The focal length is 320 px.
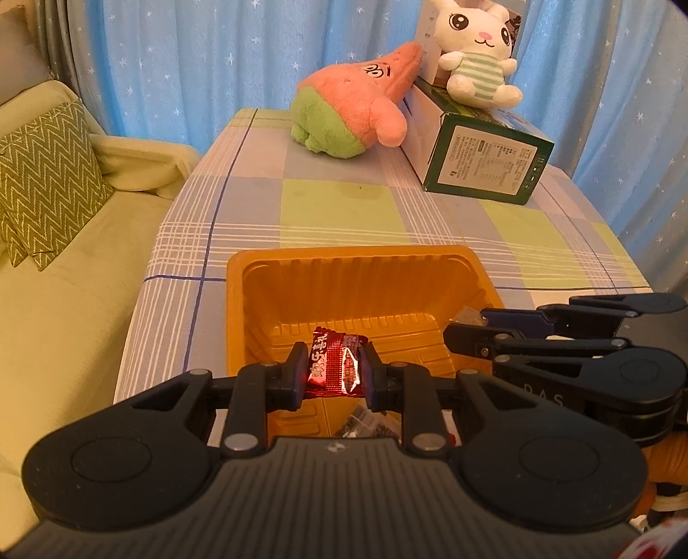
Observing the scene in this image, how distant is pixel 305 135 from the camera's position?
1.530 feet

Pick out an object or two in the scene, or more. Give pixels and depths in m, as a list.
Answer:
- tray [258, 275]: 0.237 m
- red foil snack packet [336, 366]: 0.143 m
- white rabbit plush [477, 56]: 0.331 m
- green box [486, 166]: 0.418 m
- bench [79, 301]: 0.602 m

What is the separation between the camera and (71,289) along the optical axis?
61.5cm

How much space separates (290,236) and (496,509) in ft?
1.073

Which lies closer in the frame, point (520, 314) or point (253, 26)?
point (520, 314)

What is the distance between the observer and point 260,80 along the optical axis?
0.714 metres

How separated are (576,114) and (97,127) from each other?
1.482 m

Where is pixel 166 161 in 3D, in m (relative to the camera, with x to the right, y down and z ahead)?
(-0.492, -0.322, 0.801)

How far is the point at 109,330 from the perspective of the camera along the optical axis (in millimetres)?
589

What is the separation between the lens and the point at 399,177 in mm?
463

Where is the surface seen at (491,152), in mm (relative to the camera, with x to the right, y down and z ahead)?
(223, -172, 400)

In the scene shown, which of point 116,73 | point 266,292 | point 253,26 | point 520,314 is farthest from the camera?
point 116,73

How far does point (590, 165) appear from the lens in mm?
688

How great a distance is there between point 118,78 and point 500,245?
47.32 inches

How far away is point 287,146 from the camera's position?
479 mm

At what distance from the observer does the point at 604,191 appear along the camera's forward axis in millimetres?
686

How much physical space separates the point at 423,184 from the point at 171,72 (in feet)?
2.823

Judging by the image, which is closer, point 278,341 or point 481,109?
point 278,341
